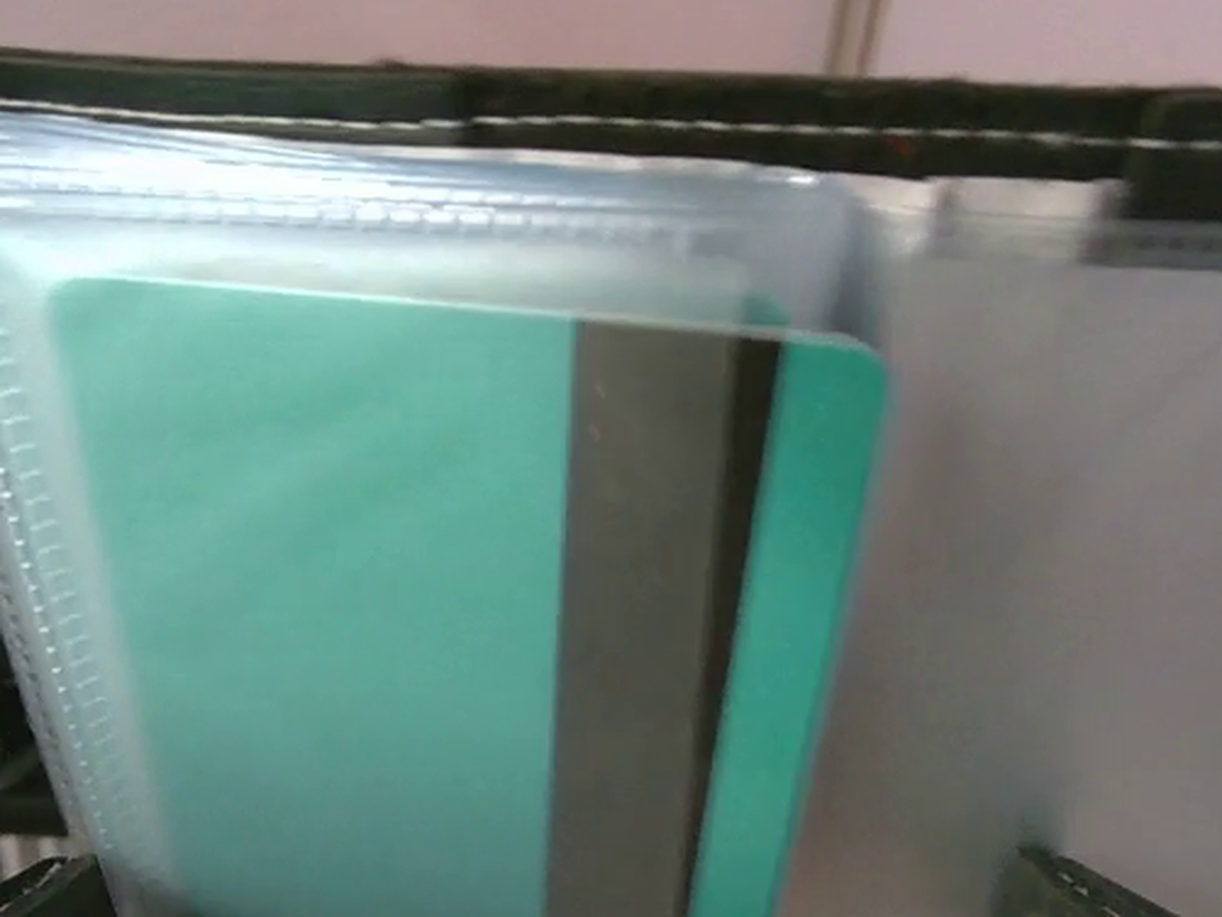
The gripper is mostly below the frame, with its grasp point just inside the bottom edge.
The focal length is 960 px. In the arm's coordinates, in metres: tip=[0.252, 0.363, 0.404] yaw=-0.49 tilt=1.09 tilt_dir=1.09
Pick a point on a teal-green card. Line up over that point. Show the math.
Teal-green card: at (467, 598)
Spot straight below the gripper: (555, 908)
Error right in the image: about -0.006 m
Error up in the image: about 0.009 m
Image right, in the arm's axes = (cos(yaw), sin(yaw)) = (cos(-0.49), sin(-0.49)) = (0.882, -0.471)
Image up, in the arm's axes = (-sin(yaw), cos(yaw)) = (0.471, 0.882)
Move = error right * image right + error up * image up = -0.006 * (0.882, -0.471) + 0.009 * (0.471, 0.882) = (-0.001, 0.011) m
Goal = tip + move = (0.252, 0.363) + (-0.001, 0.011) = (0.251, 0.374) m
Distance to move = sqrt((-0.001)^2 + 0.011^2) = 0.011 m
Lined up to begin with (within 0.02 m)? 0.011 < 0.02, so yes
